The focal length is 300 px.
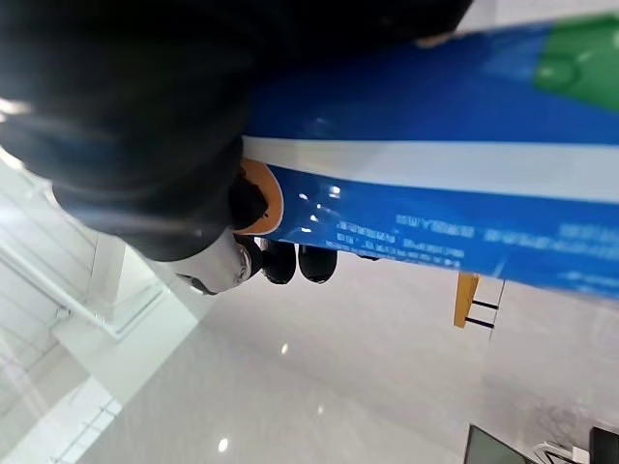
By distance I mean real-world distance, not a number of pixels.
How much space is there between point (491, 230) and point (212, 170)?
5.9 cm

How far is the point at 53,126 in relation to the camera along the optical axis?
48 millimetres

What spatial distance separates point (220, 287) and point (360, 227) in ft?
0.177

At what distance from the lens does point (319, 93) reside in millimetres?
65

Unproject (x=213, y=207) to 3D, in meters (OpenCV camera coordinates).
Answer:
(-0.020, -0.010, 0.075)

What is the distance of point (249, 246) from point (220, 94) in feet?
0.223

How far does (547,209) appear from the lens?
5.5cm

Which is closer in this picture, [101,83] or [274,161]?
[101,83]

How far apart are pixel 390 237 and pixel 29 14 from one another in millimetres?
73

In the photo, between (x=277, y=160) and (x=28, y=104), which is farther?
(x=277, y=160)

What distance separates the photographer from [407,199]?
6.4cm

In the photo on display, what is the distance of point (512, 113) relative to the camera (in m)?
0.050

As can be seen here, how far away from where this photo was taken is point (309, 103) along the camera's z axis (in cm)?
6.6

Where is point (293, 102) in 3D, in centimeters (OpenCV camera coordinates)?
(0.0, -3.2, 6.8)

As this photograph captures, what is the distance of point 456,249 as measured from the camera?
6.8cm

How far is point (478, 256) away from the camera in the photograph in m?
0.068

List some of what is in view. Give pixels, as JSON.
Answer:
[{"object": "tube", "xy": [465, 213]}]
